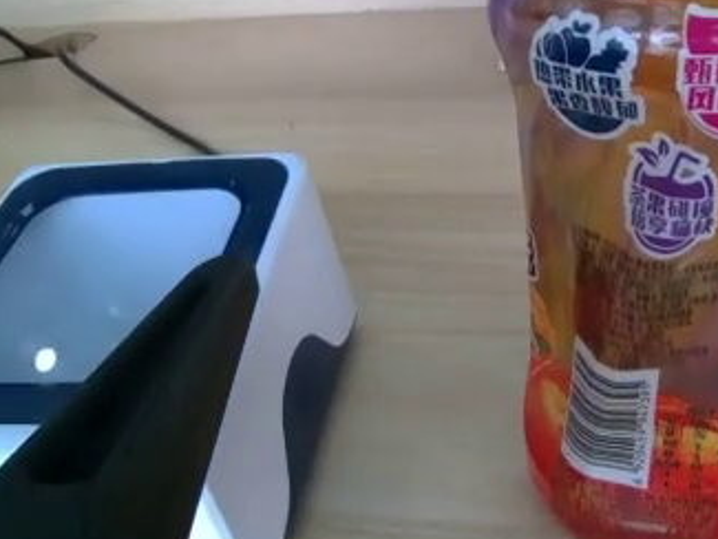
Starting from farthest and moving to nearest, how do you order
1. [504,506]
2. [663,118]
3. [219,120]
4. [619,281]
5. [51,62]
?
[51,62] → [219,120] → [504,506] → [619,281] → [663,118]

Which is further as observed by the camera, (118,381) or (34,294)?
(34,294)

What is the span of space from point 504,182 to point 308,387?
13.7 cm

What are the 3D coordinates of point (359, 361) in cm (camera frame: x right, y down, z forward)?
(0.1, 3.0, 23.4)

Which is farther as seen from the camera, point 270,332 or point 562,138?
point 270,332

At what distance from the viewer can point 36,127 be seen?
431 mm

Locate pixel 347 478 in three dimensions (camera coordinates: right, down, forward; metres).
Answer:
(-0.002, 0.058, 0.201)

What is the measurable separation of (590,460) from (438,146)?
20.9 centimetres

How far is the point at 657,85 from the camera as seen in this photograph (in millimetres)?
87

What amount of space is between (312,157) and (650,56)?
0.263m

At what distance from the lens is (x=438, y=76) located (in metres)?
0.383

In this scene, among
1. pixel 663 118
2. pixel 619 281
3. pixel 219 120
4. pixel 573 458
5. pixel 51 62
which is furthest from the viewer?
pixel 51 62

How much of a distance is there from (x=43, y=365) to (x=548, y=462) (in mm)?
113

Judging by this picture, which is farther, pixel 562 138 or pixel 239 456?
pixel 239 456

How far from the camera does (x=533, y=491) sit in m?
0.182

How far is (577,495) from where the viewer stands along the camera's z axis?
0.491 feet

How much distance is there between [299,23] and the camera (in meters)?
0.486

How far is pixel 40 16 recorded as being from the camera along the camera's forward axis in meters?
0.577

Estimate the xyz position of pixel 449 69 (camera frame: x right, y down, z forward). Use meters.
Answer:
(0.050, -0.106, 0.385)

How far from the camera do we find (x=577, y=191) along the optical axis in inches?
4.19

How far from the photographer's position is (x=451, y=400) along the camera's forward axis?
0.694 ft

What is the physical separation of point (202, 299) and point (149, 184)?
0.357 feet
